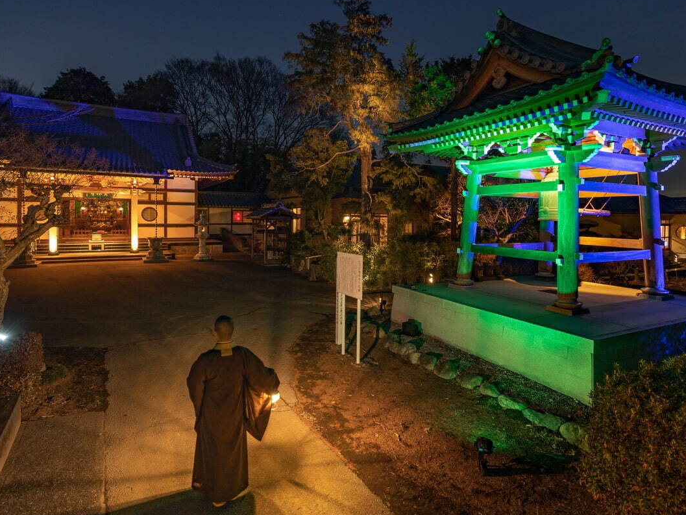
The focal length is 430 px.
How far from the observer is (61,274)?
16181 mm

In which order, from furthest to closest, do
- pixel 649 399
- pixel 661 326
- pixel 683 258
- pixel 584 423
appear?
pixel 683 258, pixel 661 326, pixel 584 423, pixel 649 399

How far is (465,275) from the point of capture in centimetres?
903

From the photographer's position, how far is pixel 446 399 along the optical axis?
583cm

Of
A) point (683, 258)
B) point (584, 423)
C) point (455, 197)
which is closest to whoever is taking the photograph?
point (584, 423)

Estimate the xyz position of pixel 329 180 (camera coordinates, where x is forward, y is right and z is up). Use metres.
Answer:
(18.15, -0.59, 3.32)

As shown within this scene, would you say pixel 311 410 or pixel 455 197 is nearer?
pixel 311 410

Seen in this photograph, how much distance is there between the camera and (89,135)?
848 inches

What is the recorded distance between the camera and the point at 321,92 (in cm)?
1420

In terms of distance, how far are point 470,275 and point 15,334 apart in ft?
25.7

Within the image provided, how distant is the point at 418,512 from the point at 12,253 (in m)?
7.09

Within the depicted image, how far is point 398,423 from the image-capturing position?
5.22m

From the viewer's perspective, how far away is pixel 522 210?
14856 millimetres

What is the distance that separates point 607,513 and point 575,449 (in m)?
1.33

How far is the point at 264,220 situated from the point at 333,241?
6.50 metres

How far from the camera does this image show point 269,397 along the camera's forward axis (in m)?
3.89

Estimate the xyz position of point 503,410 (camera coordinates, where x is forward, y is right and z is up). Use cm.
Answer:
(549, 201, -189)

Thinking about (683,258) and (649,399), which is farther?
(683,258)

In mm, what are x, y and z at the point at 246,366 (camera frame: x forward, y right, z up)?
(3758, -825, -925)

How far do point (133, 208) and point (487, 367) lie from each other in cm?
2039

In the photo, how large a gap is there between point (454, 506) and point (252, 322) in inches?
272

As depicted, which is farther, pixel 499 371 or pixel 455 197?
pixel 455 197

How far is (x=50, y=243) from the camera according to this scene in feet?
65.8
